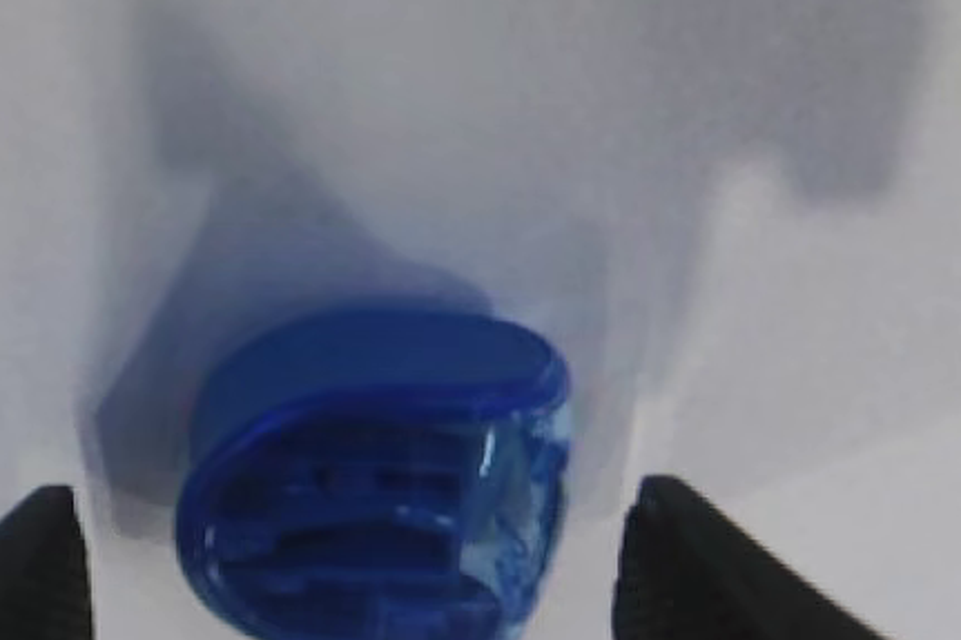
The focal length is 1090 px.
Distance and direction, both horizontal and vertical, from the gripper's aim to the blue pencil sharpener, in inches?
Right by 0.1 inches / up by 0.3 inches
